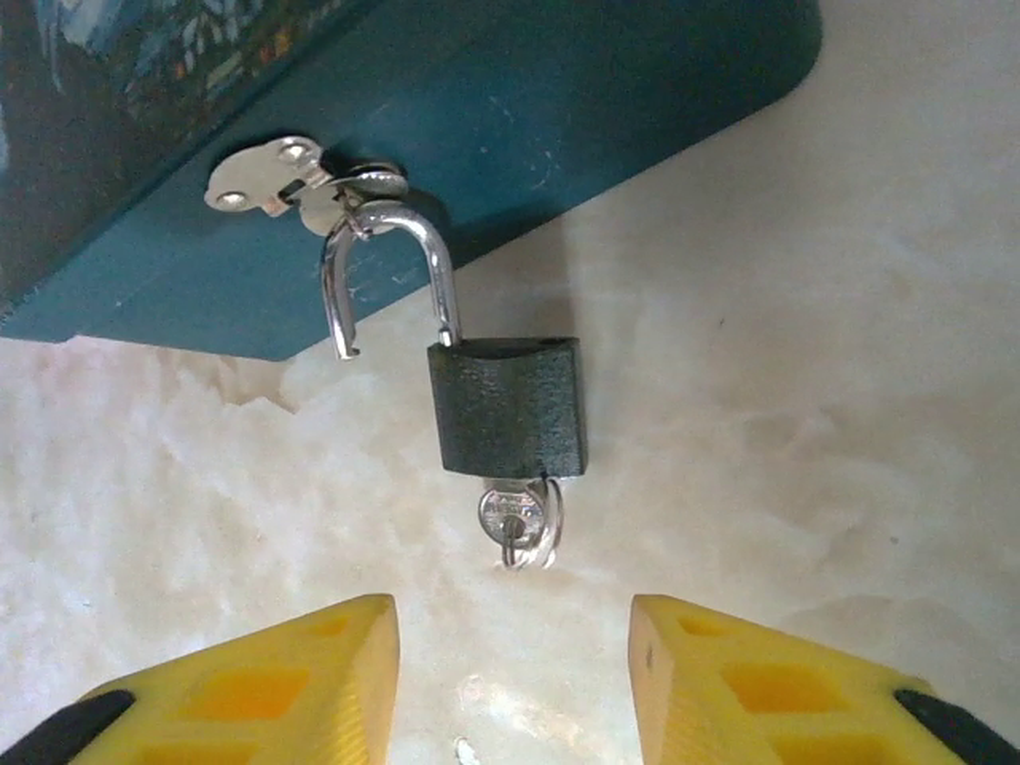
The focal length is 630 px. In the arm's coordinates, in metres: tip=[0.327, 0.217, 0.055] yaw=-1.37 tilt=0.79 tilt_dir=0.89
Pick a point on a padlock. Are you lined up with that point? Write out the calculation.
Padlock: at (507, 407)
Where the gripper would land, going straight down: (627, 582)
Error right in the image ~ -0.016 m
Error up in the image ~ 0.036 m
Image right, in the arm's axes = (cos(yaw), sin(yaw)) = (cos(-1.37), sin(-1.37)) = (0.199, -0.980)
Image up, in the arm's axes = (-sin(yaw), cos(yaw)) = (0.980, 0.199)
Move = error right * image right + error up * image up = -0.016 * (0.199, -0.980) + 0.036 * (0.980, 0.199) = (0.032, 0.023) m
Goal = tip + move = (0.327, 0.217) + (0.032, 0.023) = (0.359, 0.240) m
Length of the move = sqrt(0.032**2 + 0.023**2) = 0.039 m
Lined up (within 0.02 m)? 0.039 >= 0.02, so no
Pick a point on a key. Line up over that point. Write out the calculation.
Key: at (518, 523)
Where the gripper would land, going straight down: (627, 582)
Error right in the image ~ -0.021 m
Error up in the image ~ 0.012 m
Image right, in the arm's axes = (cos(yaw), sin(yaw)) = (cos(-1.37), sin(-1.37)) = (0.199, -0.980)
Image up, in the arm's axes = (-sin(yaw), cos(yaw)) = (0.980, 0.199)
Move = error right * image right + error up * image up = -0.021 * (0.199, -0.980) + 0.012 * (0.980, 0.199) = (0.008, 0.023) m
Goal = tip + move = (0.327, 0.217) + (0.008, 0.023) = (0.335, 0.240) m
Length of the move = sqrt(0.008**2 + 0.023**2) = 0.024 m
Lined up before moving (within 0.02 m)? 0.024 >= 0.02, so no
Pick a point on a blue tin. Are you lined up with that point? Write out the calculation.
Blue tin: at (638, 112)
Where the gripper would land, going straight down: (627, 582)
Error right in the image ~ 0.015 m
Error up in the image ~ 0.089 m
Image right, in the arm's axes = (cos(yaw), sin(yaw)) = (cos(-1.37), sin(-1.37)) = (0.199, -0.980)
Image up, in the arm's axes = (-sin(yaw), cos(yaw)) = (0.980, 0.199)
Move = error right * image right + error up * image up = 0.015 * (0.199, -0.980) + 0.089 * (0.980, 0.199) = (0.090, 0.003) m
Goal = tip + move = (0.327, 0.217) + (0.090, 0.003) = (0.417, 0.220) m
Length of the move = sqrt(0.090**2 + 0.003**2) = 0.090 m
Lined up (within 0.02 m)? 0.090 >= 0.02, so no
